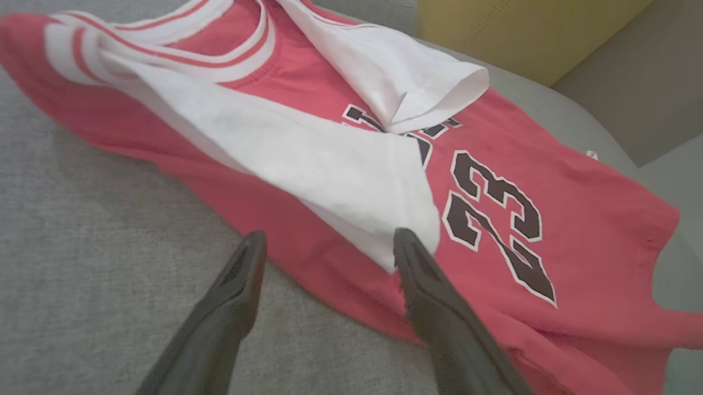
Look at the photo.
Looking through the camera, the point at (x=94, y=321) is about 9.3 cm away.
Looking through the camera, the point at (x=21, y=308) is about 8.5 cm away.
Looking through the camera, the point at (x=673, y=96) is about 56.7 cm away.
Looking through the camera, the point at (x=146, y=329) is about 9.9 cm away.
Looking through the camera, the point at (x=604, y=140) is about 49.3 cm away.
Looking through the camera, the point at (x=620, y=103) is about 62.7 cm away.
